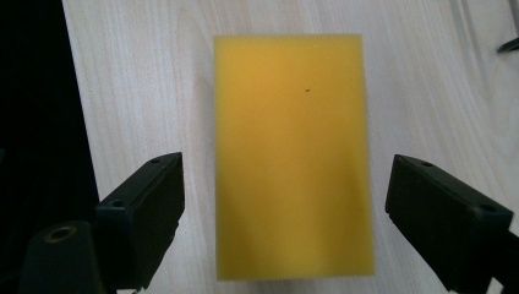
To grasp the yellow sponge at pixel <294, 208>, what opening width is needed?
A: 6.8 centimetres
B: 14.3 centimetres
A

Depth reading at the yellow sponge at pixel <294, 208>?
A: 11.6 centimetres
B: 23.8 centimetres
A

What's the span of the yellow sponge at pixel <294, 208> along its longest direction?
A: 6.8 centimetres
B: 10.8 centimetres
B

